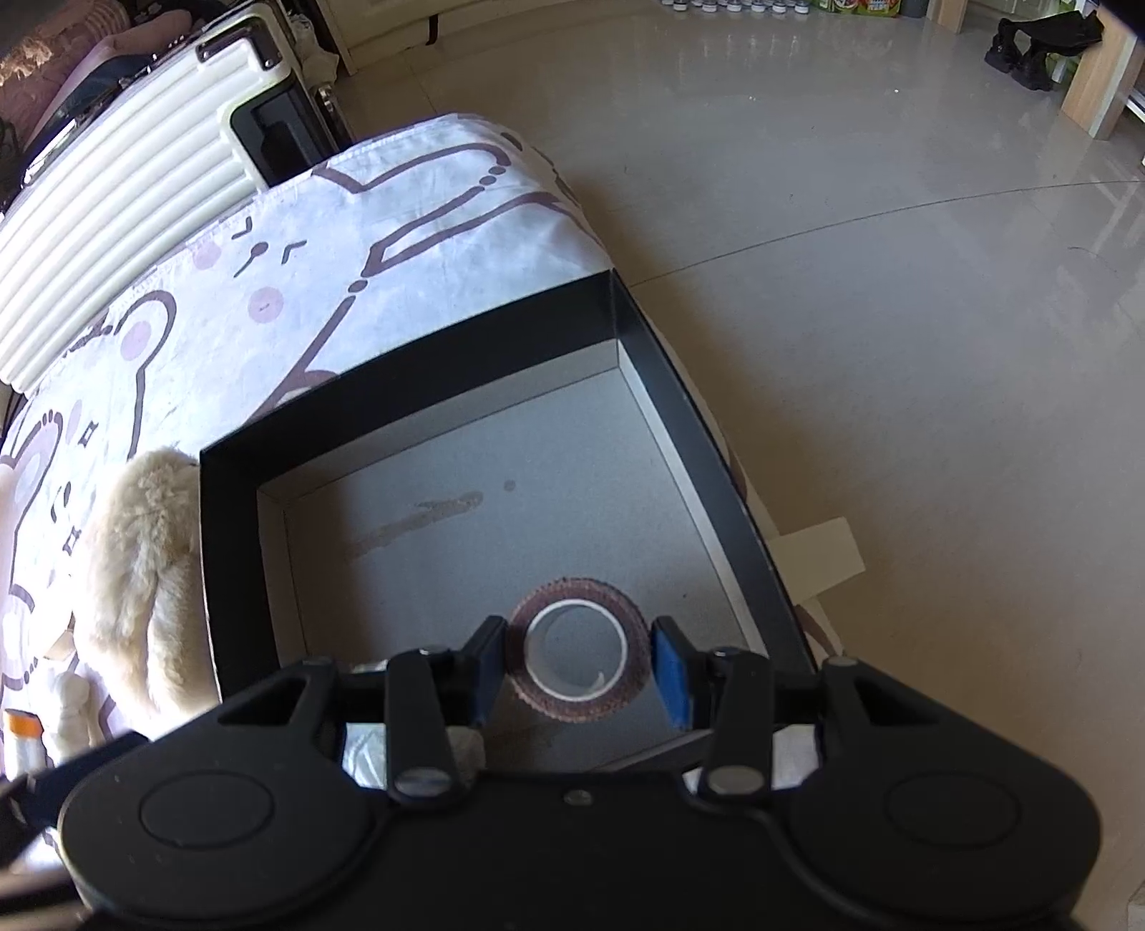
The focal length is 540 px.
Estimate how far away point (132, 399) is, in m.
0.315
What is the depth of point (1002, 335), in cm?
44.2
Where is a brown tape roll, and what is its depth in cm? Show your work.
Pixel: (538, 683)
Edge pixels: (577, 578), (577, 722)
Size in pixels = 722 - 578 = 144 px
Real size ≈ 3.7 cm
Distance from the camera = focal length * real size / size in pixels = 540 * 3.7 / 144 = 13.9 cm
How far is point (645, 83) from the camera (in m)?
0.667
